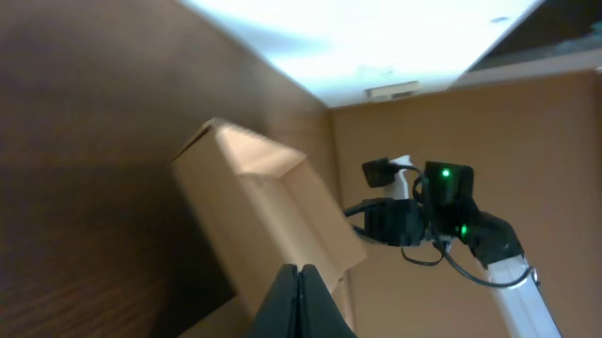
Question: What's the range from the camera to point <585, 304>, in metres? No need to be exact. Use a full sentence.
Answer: From where the picture was taken, point <585, 304> is about 0.83 metres away.

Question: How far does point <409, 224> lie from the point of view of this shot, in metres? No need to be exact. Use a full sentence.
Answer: Measured from the camera, point <409, 224> is 0.42 metres away.

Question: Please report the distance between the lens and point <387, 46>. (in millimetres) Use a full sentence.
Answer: The z-distance from the camera to point <387, 46> is 499 millimetres.

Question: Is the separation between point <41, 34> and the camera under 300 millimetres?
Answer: Yes.

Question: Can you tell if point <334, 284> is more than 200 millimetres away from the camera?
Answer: Yes.

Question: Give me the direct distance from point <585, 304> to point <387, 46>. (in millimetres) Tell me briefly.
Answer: Straight-line distance, point <585, 304> to point <387, 46>: 924 millimetres.

